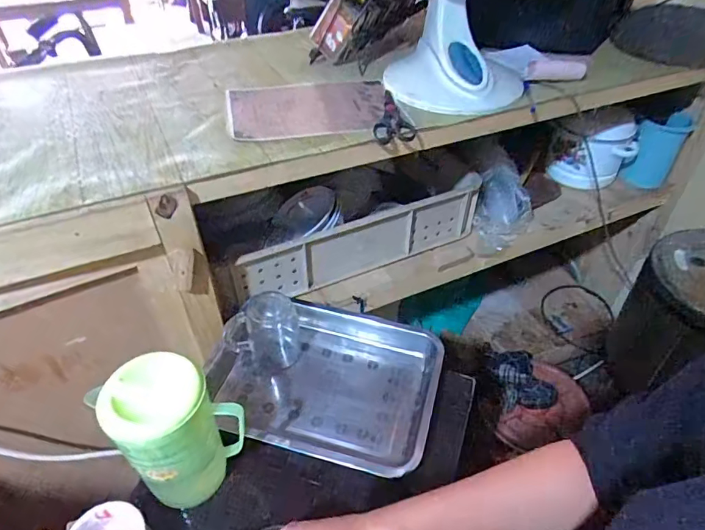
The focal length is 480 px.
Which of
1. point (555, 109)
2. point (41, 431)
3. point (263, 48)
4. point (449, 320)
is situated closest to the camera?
point (41, 431)

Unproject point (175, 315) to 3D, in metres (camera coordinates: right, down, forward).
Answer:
(-0.294, 0.085, 0.793)

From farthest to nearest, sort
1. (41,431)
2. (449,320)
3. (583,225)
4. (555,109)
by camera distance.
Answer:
(449,320) > (583,225) > (555,109) > (41,431)

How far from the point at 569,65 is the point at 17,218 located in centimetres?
104.8

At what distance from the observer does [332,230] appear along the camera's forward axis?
909 millimetres

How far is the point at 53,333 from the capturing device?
730mm

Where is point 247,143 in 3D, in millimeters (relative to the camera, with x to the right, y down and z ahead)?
(-164, -189, 740)

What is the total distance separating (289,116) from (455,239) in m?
0.477

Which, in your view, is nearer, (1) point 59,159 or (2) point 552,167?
(1) point 59,159

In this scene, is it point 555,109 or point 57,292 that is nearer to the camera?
point 57,292

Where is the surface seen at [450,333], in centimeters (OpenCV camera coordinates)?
(32.4, 22.5, 157.5)

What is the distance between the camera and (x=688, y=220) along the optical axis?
1.514 m

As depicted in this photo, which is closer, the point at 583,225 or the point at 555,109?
the point at 555,109

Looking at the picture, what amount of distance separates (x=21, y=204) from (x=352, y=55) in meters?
0.707

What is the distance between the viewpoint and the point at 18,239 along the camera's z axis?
59.2 cm

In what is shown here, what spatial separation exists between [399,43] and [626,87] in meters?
0.521

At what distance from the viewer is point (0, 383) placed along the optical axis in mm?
726

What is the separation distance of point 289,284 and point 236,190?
0.277 m

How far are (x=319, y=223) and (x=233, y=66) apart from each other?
0.388m

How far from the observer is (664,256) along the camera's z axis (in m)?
1.121

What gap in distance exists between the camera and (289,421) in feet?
2.322

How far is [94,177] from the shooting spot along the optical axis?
671 mm

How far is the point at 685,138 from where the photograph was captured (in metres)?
1.271
